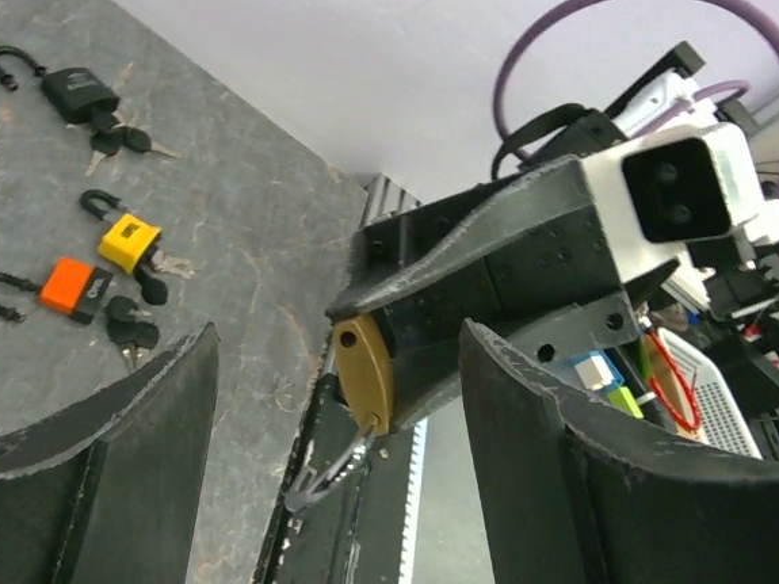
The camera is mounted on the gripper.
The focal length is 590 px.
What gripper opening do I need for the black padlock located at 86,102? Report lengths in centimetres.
roughly 6.3cm
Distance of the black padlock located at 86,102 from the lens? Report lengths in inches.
roughly 21.9in
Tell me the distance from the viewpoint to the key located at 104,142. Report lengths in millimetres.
roughly 569mm
